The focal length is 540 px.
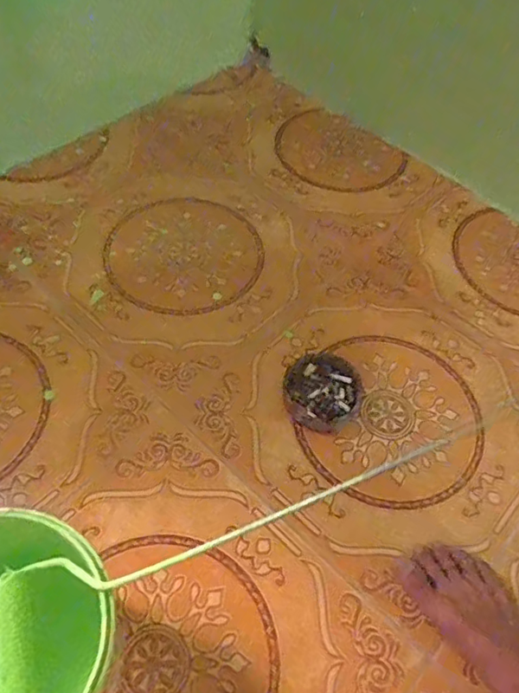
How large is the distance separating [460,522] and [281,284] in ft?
1.351

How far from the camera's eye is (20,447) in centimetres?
66.6

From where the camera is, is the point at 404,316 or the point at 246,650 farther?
the point at 404,316

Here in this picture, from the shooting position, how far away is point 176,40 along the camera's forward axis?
1.063 metres

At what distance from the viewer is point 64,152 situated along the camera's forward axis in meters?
1.002

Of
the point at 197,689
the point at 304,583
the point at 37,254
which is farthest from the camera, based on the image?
the point at 37,254

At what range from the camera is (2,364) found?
728 mm

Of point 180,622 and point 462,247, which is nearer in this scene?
point 180,622

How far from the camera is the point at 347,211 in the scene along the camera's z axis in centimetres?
94.8

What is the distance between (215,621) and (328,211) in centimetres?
67.6

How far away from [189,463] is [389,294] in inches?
15.86

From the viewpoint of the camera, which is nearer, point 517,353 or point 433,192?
point 517,353

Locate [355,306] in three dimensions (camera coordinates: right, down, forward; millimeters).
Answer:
(144, -61, 817)

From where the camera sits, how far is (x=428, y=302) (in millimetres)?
838

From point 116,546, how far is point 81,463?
0.112 m

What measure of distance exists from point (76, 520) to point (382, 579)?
351 millimetres

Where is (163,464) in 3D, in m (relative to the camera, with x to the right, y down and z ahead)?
(-0.118, 0.144, 0.664)

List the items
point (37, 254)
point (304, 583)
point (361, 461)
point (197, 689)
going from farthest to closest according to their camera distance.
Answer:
point (37, 254)
point (361, 461)
point (304, 583)
point (197, 689)

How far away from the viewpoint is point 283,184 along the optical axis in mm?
990

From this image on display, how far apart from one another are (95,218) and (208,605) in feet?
2.063

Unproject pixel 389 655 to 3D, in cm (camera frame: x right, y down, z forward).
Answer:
(13.5, 32.0, 56.3)

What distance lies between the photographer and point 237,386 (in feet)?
2.415

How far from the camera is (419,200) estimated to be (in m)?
0.982
